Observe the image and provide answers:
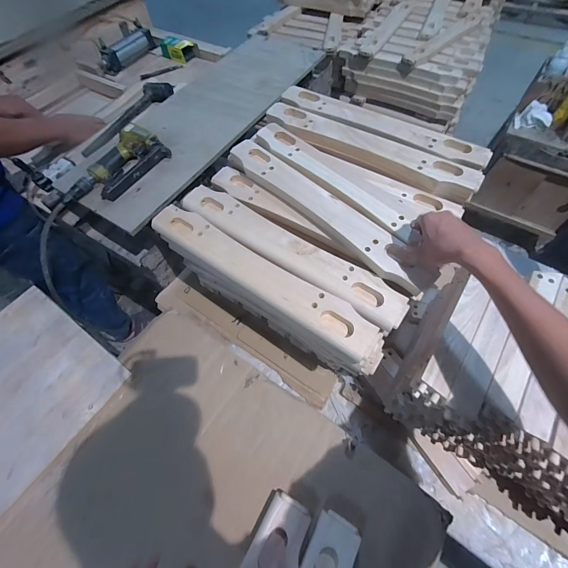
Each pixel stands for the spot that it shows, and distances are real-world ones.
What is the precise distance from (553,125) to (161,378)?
181.8 cm

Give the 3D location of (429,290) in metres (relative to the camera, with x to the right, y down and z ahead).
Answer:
(0.371, 0.017, 0.732)

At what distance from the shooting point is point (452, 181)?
0.563 m

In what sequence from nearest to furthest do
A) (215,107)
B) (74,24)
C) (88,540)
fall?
(88,540), (215,107), (74,24)

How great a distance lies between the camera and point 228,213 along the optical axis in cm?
59.4

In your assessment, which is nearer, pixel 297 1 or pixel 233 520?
pixel 233 520

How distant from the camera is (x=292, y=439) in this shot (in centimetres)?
52.1

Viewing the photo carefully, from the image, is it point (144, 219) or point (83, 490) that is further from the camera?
point (144, 219)

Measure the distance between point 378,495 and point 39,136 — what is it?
110.3 centimetres

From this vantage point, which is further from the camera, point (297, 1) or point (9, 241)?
point (297, 1)

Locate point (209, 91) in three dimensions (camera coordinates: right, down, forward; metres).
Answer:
(-0.223, -0.579, 0.863)

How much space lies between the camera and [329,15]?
1.467m

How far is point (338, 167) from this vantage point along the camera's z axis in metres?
0.607

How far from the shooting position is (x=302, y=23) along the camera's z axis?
1445mm

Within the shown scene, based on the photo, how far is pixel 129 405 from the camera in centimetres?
55.5

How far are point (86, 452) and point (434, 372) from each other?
0.618m

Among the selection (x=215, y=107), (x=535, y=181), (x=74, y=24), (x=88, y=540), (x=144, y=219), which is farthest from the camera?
(x=535, y=181)

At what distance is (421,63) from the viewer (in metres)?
1.162

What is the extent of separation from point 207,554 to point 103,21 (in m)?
1.796

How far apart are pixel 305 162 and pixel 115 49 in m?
1.138

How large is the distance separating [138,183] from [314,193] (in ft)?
1.359

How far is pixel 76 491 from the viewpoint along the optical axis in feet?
1.608

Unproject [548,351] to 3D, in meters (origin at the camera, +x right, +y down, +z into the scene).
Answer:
(0.285, 0.072, 0.309)
